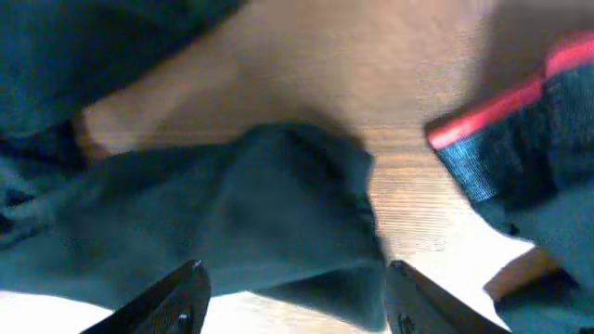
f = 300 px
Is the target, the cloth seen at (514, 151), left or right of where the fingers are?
Right, I think.
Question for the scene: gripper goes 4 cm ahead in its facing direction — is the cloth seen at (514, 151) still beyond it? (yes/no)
yes
